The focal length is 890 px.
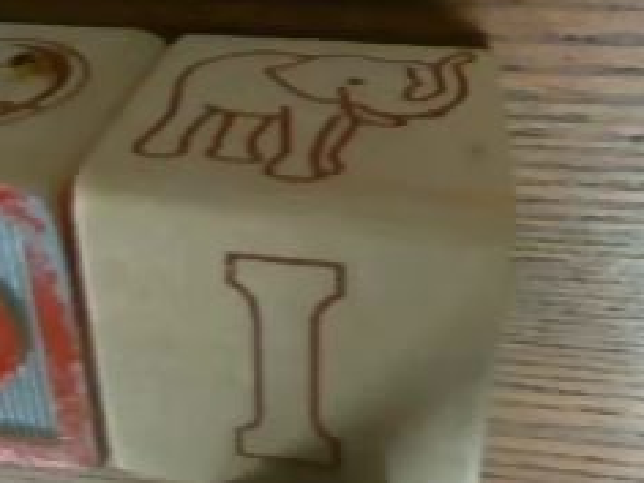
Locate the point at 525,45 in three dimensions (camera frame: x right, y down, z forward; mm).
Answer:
(19, -19, 83)

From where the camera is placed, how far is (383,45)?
0.269 ft

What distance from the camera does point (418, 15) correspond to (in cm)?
8.2

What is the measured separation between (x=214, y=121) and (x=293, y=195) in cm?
1.2

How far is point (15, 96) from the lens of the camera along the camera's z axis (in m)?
0.072

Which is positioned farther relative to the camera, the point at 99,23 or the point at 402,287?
the point at 99,23

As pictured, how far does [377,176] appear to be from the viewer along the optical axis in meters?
0.061

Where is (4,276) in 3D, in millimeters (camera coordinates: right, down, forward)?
(-24, 3, 65)

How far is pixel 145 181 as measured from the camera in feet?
0.197

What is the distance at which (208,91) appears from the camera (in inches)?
2.81

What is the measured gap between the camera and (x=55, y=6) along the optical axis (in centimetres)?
8.7

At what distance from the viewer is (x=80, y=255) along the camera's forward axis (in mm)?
63

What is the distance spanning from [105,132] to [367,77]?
0.075ft

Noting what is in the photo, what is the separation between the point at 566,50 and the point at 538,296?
28mm

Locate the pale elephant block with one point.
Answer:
(298, 266)

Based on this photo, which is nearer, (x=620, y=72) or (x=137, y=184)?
(x=137, y=184)

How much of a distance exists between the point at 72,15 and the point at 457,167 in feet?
0.151
